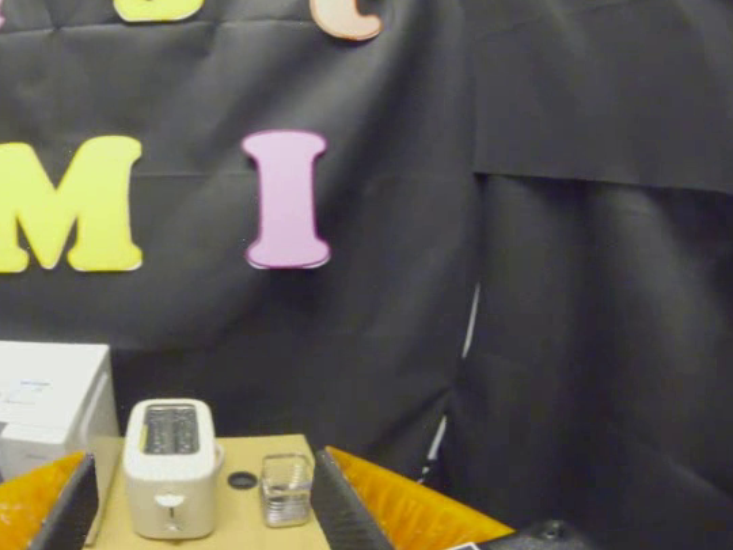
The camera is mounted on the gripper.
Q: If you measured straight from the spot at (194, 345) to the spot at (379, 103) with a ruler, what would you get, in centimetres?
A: Approx. 71.7 centimeters.
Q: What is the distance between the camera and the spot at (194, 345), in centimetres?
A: Approx. 84.8 centimeters.
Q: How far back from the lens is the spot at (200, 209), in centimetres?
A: Approx. 81.6 centimeters.
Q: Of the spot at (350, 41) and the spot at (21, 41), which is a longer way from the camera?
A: The spot at (350, 41).
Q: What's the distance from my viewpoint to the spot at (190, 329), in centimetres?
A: Approx. 83.6 centimeters.
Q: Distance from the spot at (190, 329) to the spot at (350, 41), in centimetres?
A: Approx. 81.6 centimeters.
